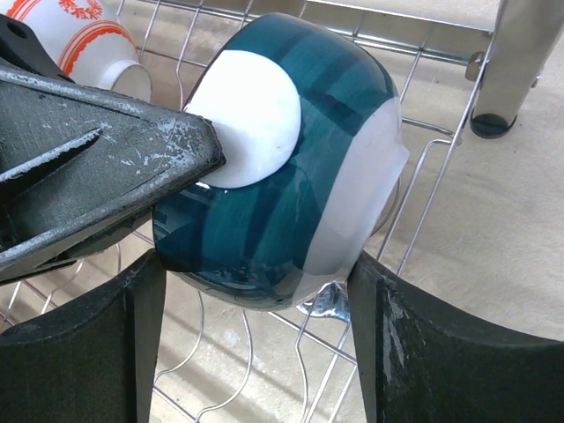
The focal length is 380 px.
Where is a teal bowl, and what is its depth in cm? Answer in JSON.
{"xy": [278, 229], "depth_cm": 10.9}
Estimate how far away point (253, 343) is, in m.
0.270
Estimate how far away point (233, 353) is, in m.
0.276
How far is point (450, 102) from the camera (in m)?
0.232
